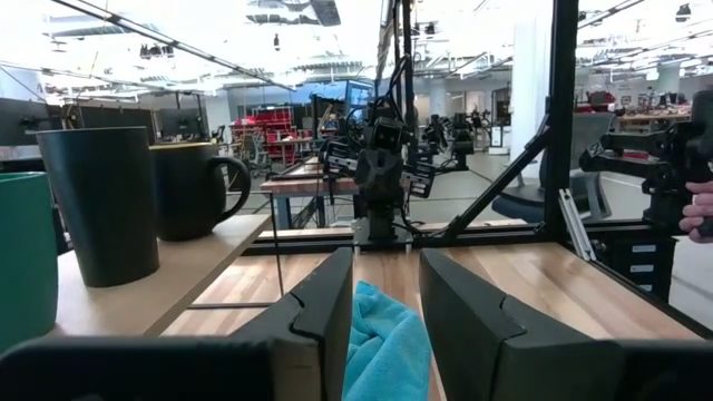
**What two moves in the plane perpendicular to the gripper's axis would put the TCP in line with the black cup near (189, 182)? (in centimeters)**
left: 20.1; down: 6.0

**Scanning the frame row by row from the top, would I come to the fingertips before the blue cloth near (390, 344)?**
yes

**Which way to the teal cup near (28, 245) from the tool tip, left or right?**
left

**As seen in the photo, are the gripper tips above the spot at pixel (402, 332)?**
yes

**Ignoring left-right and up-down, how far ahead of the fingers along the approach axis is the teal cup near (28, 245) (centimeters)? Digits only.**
9.5

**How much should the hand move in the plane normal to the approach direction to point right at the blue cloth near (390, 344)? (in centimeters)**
right: 2.4; down: 22.5

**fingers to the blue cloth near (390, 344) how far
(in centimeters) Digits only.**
31.7

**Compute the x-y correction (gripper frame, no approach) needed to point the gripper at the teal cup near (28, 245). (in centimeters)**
left: 20.9; down: 4.1

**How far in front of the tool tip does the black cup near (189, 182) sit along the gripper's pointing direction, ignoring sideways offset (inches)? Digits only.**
11.5

